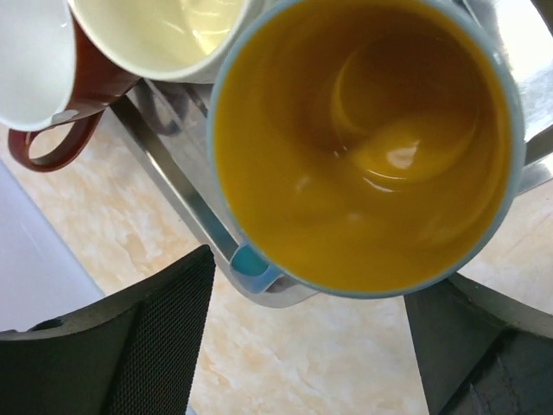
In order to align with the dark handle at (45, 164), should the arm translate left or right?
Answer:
Left, judging by the image.
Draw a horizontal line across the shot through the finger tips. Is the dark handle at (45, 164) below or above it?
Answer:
The dark handle at (45, 164) appears above the finger tips in the shot.
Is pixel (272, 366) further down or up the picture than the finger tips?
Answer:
In the picture, pixel (272, 366) appears further down.
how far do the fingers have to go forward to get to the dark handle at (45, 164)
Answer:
Approx. 0.089 metres.
